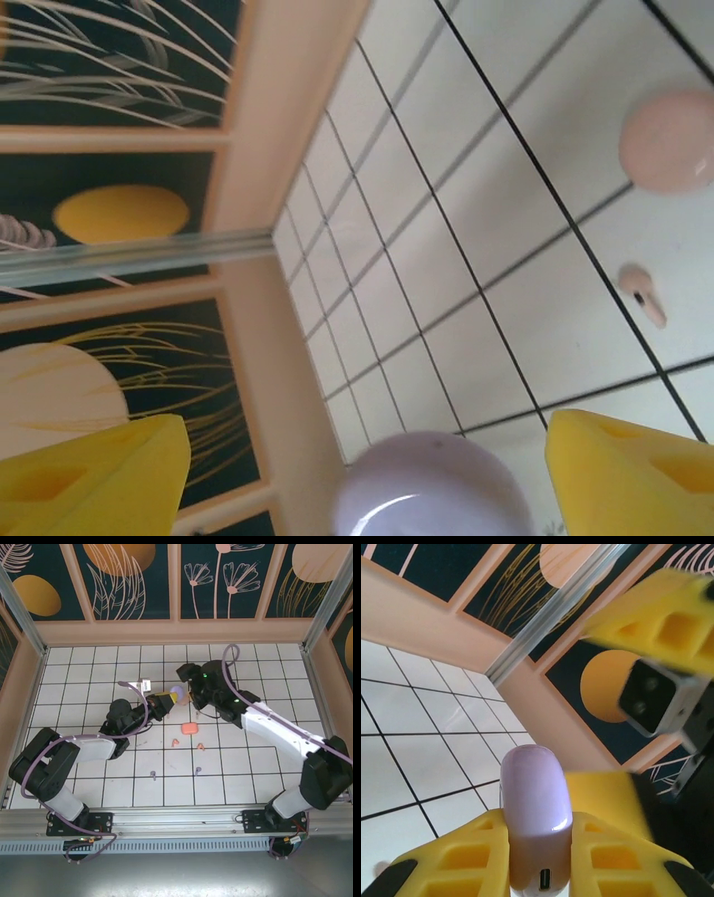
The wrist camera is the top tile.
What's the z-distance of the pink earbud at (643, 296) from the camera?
24.5 centimetres.
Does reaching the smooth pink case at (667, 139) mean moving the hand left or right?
Right.
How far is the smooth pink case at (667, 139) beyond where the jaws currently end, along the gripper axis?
15.4 centimetres.
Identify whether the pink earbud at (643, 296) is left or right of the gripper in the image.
Right.
